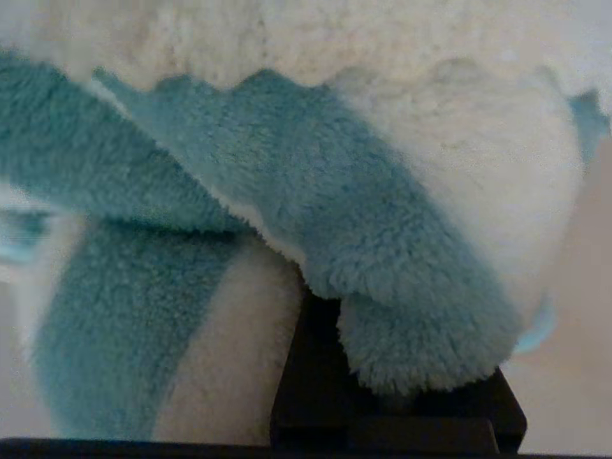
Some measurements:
The distance between the lens and the spot at (x=582, y=285) is 14.0 centimetres.
Seen from the camera, the spot at (x=576, y=259) lies at a depth of 14.2 centimetres.
The distance from the camera to the spot at (x=574, y=335) is 13.7 centimetres.
In this image, the depth of the spot at (x=568, y=425) is roughly 13.1 centimetres.
